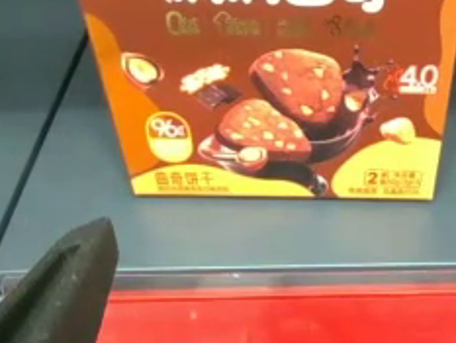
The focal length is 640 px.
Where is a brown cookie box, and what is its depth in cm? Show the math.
Position in the image: (282, 46)
Endpoints: (94, 55), (455, 55)
Span in the image = 455 - 94 = 361 px
True span ~ 13.2 cm
Distance = focal length * true span / span in the image = 640 * 13.2 / 361 = 23.4 cm
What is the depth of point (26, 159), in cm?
31.4
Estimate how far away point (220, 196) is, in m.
0.29
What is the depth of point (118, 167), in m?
0.31
